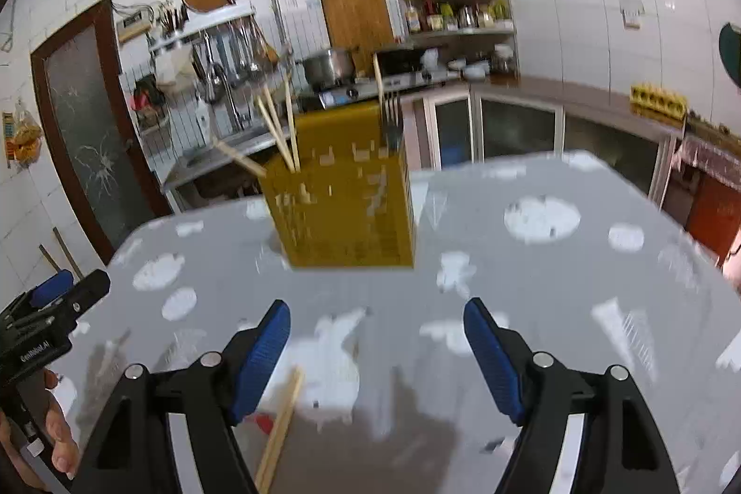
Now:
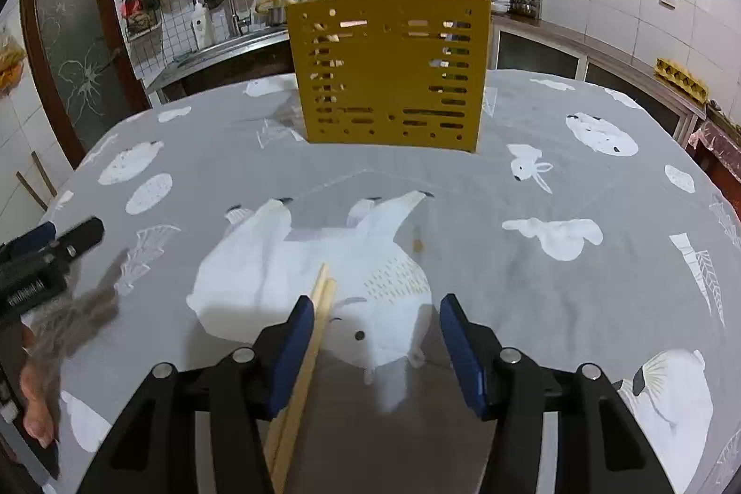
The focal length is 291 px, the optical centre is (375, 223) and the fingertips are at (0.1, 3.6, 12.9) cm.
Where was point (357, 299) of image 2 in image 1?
[315, 385]
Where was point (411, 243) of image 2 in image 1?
[352, 348]
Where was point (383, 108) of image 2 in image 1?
[339, 244]
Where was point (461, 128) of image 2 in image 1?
[397, 253]
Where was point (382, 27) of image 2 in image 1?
[327, 186]
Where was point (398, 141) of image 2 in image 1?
[354, 264]
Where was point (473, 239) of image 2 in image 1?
[394, 344]
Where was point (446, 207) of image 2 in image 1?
[381, 321]
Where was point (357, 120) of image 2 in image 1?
[322, 254]
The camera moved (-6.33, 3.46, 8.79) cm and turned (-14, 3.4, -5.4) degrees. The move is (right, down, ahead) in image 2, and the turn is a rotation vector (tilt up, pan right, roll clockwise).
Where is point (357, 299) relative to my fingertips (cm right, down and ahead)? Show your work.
In image 1: (315, 385)
Lens distortion: too large to triangulate
Estimated depth ≈ 14.5 cm
Right of the camera = (x − centre x) × depth ÷ focal length = (357 − 375) × 14.5 ÷ 291 = -0.9 cm
Down from the camera = (y − centre y) × depth ÷ focal length = (299 − 223) × 14.5 ÷ 291 = 3.8 cm
Offset = (right, down, depth) − fingertips = (-0.9, 3.8, 14.5) − (0.1, 3.6, 12.9) = (-1.0, 0.2, 1.6) cm
If I closed now, would that point be between the fingertips? maybe
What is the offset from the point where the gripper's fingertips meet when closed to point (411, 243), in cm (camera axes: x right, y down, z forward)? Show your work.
In image 1: (352, 348)
Lens distortion: small
Without the rotation = (352, 348) rotated by (14, -3.4, 5.4) degrees = (329, 268)
Parallax in x = 329 − 411 = -82 px
Pixels from centre = 329 − 375 = -46 px
Depth = (focal length × move right − pixels from centre × move ahead) ÷ parallax = (291 × (-6.33) − (-46) × 8.79) ÷ (-82) = (-1842.03 − (-404.34)) ÷ (-82) = -1437.69 ÷ (-82) = 17.5 cm
Right of the camera = (x − centre x) × depth ÷ focal length = (411 − 375) × 17.5 ÷ 291 = 2.2 cm
Down from the camera = (y − centre y) × depth ÷ focal length = (243 − 223) × 17.5 ÷ 291 = 1.2 cm
Offset = (right, down, depth) − fingertips = (2.2, 1.2, 17.5) − (0.1, 3.6, 12.9) = (2.1, -2.4, 4.6) cm
If I closed now, would that point be between the fingertips? no
